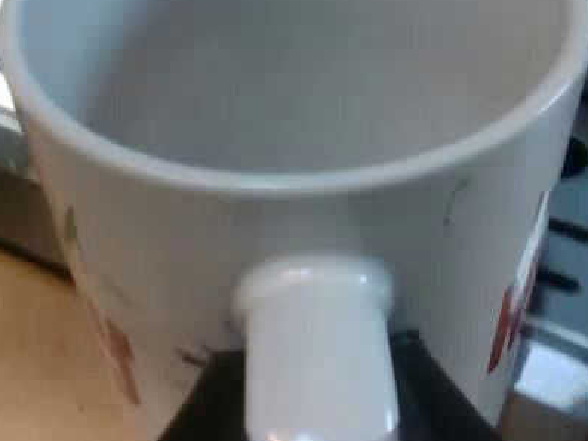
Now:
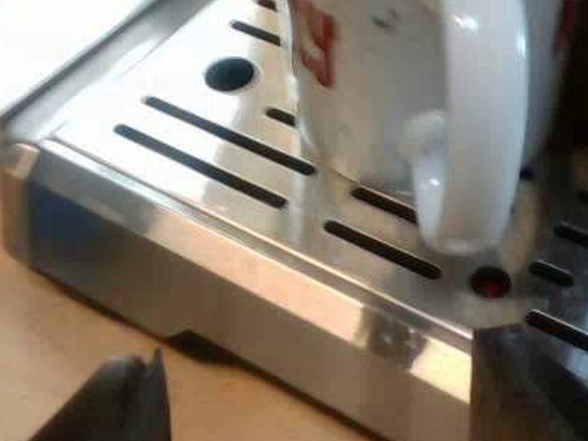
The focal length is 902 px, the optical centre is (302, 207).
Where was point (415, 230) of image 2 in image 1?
hidden
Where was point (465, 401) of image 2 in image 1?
hidden
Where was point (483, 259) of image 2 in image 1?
hidden
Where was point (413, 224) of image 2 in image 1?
hidden
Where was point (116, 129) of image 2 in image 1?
out of view
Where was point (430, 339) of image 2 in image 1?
hidden
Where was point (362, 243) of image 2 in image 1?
hidden
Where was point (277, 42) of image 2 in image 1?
out of view
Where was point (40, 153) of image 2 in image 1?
out of view
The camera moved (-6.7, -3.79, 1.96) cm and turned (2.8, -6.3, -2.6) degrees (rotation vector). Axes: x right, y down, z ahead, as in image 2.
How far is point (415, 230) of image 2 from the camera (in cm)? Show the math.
Match in image 1: hidden, so can't triangulate
Depth by eye ≈ 26.0 cm
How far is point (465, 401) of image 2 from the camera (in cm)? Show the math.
Match in image 1: hidden, so can't triangulate
Depth by eye ≈ 22.8 cm
